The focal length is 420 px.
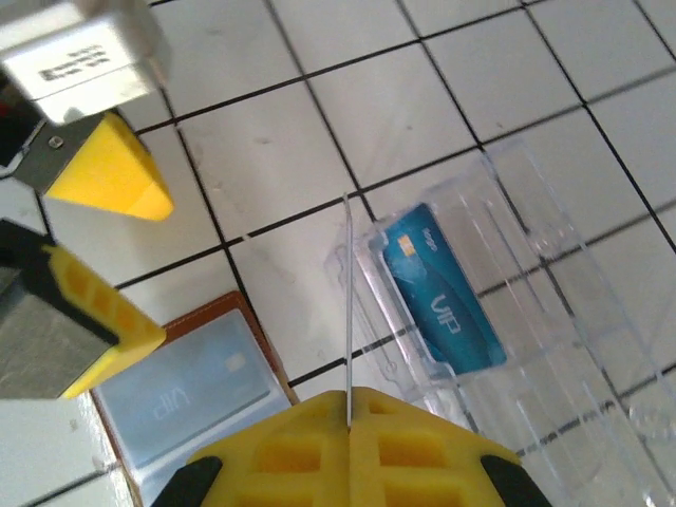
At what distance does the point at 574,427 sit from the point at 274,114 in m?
0.294

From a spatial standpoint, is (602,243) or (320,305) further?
(602,243)

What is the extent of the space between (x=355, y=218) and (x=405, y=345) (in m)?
0.092

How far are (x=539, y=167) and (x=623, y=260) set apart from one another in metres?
0.090

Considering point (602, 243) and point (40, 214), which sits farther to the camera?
point (602, 243)

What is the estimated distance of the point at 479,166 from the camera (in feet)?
1.006

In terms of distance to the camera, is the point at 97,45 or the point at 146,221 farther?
the point at 146,221

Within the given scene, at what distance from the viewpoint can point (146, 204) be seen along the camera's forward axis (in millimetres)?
239

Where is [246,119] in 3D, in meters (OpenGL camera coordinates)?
(-0.065, 0.099, -0.299)

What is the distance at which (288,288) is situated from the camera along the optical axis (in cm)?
27.3

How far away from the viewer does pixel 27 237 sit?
13.3 cm

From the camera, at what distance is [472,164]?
0.307 meters

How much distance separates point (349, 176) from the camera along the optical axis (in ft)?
0.969

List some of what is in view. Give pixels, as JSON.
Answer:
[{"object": "edge-on credit card", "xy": [348, 297]}]

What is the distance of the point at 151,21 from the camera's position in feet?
0.460

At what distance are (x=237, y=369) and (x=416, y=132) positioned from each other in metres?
0.208

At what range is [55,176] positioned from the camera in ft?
0.709

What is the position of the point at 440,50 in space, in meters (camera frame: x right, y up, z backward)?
(0.082, 0.164, -0.328)
